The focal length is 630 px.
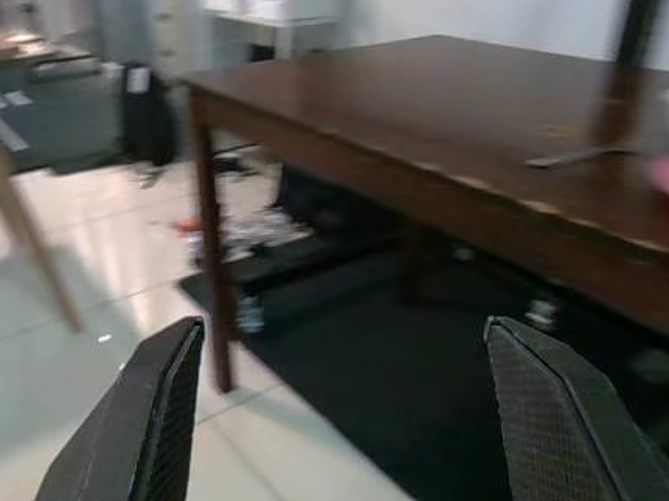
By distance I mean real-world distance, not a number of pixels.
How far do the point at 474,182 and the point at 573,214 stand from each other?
10.4cm

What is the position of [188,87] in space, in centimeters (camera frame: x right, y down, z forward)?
(-22.7, -25.4, 96.3)

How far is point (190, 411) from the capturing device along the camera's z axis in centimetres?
9.4

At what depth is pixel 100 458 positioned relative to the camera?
6.9 cm

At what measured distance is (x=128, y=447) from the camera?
0.233 ft

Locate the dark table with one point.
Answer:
[463, 124]

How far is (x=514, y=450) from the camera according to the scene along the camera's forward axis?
0.328 ft

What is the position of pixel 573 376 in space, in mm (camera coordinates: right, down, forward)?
(30, 16, 84)

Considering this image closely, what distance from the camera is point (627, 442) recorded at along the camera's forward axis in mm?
75

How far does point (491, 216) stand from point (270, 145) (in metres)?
0.371

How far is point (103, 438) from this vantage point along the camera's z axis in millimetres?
73

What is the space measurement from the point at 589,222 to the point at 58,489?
1.752ft

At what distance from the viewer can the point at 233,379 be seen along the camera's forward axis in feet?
4.332

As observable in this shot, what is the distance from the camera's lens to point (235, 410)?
1.312m
